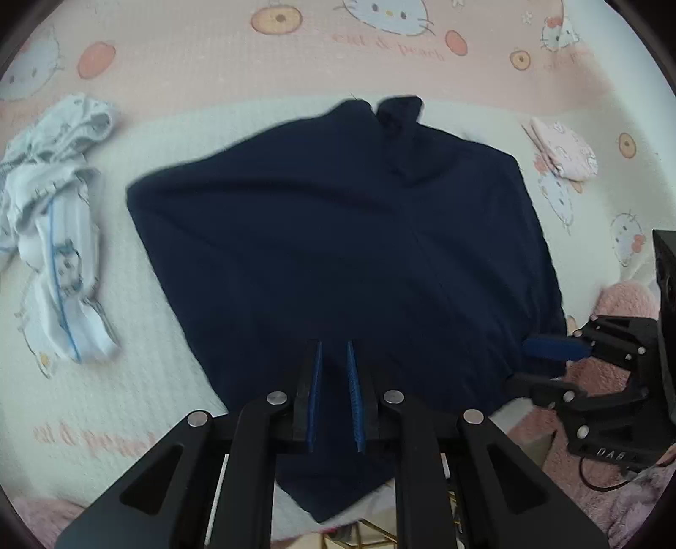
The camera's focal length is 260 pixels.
How far off is the surface at (508, 424) from whoever took this picture? (in m)
About 0.157 metres.
I need to know if the surface at (448, 422) is closer than 0.05 metres to the camera. Write 1 for yes and 0 for no.
0
depth of the surface at (328, 239)
(in m)
About 0.164 metres.
Is distance camera to the surface at (366, 428) smaller than 0.13 metres? Write 1 for yes and 0 for no.
1
Distance of the surface at (366, 428) relative to the surface at (328, 239)? (in m)
About 0.120 metres.
Which of the surface at (334, 339) and the surface at (262, 68) is the camera farther from?
The surface at (262, 68).
Measure the straight-line distance from the surface at (262, 68) to the surface at (448, 422). (in m)
About 0.323 metres.
What is the distance between the surface at (521, 100) and the surface at (508, 424), measured point to point? (in m)
About 0.582 metres.
